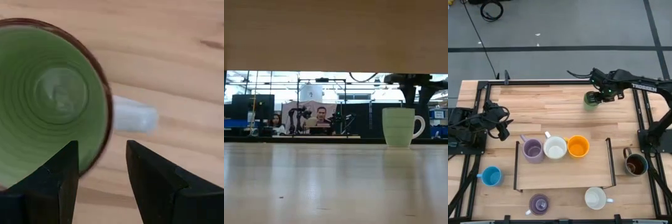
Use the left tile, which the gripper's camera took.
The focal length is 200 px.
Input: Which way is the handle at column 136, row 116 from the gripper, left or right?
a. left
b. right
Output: b.
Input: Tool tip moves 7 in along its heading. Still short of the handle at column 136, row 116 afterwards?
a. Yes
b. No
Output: b.
